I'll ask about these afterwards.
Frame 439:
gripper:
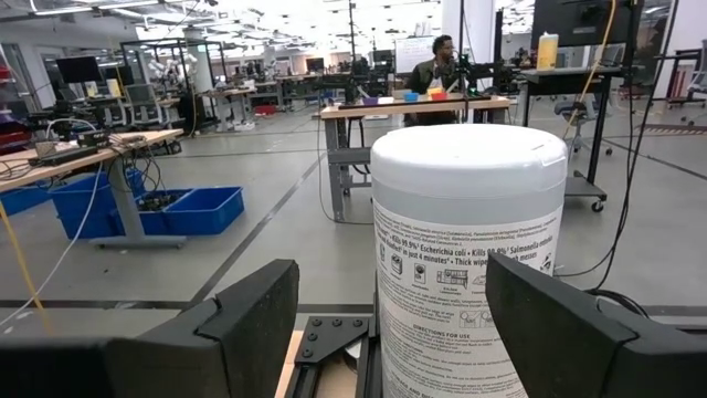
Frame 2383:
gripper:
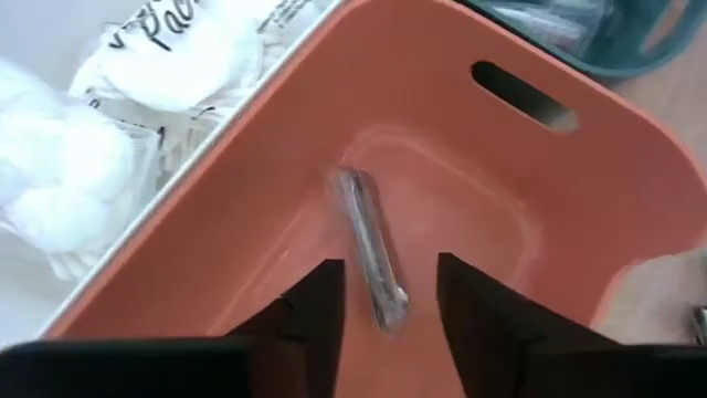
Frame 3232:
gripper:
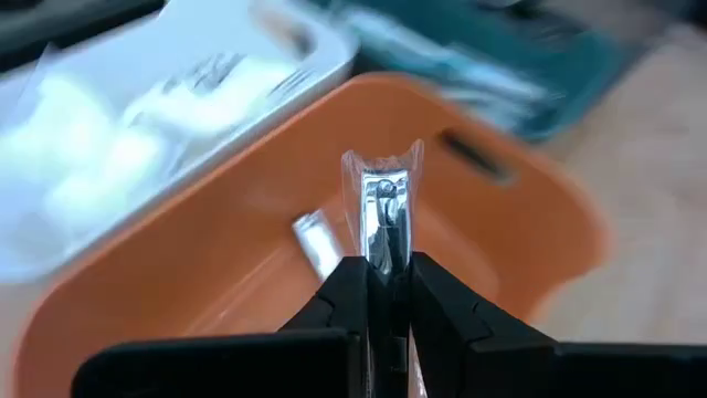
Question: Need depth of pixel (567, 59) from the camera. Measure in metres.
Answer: Approximately 0.25m.

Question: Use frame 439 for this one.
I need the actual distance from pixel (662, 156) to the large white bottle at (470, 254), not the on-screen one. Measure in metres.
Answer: Approximately 4.15m.

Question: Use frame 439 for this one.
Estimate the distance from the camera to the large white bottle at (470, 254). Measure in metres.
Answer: Approximately 0.17m.

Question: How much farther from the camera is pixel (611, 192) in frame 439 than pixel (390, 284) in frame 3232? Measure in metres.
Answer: 2.51m.

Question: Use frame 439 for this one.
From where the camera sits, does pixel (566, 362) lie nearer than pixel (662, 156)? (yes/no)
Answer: Yes.

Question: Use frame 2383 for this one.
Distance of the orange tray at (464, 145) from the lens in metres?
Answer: Approximately 0.18m.

